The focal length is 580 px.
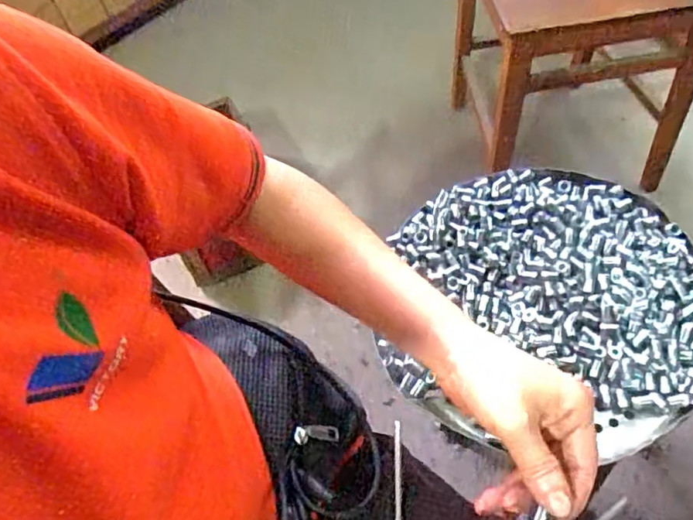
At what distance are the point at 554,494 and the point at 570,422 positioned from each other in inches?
1.60

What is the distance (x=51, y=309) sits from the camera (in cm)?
22.1

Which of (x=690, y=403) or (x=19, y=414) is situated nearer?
(x=19, y=414)

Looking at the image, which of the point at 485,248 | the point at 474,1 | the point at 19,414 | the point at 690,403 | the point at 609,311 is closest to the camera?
the point at 19,414

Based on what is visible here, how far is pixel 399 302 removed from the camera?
14.63 inches

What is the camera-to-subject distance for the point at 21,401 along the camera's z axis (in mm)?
206

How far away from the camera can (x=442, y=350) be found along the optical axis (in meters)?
0.354

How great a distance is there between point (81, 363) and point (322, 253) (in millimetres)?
191

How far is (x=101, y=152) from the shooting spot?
234 millimetres

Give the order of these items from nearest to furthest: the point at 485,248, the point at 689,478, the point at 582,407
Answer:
the point at 582,407, the point at 485,248, the point at 689,478

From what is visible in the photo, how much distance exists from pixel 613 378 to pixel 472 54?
36.71 inches

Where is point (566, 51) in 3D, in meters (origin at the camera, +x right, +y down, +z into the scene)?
(0.359, -0.340, 0.918)

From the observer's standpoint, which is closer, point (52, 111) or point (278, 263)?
point (52, 111)

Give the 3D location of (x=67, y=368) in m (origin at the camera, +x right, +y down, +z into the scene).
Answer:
(-0.104, 0.041, 0.224)

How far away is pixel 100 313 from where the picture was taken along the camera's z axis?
245 millimetres

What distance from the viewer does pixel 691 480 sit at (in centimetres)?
91.8

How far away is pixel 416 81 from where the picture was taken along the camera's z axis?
1.500m

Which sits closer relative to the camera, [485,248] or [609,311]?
[609,311]

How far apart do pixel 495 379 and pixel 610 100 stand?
1.349 meters

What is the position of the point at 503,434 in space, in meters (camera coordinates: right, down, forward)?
(0.090, 0.099, 0.323)

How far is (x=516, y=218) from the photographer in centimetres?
73.9

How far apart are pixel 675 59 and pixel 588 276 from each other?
569mm

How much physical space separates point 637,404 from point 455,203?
31.7 cm
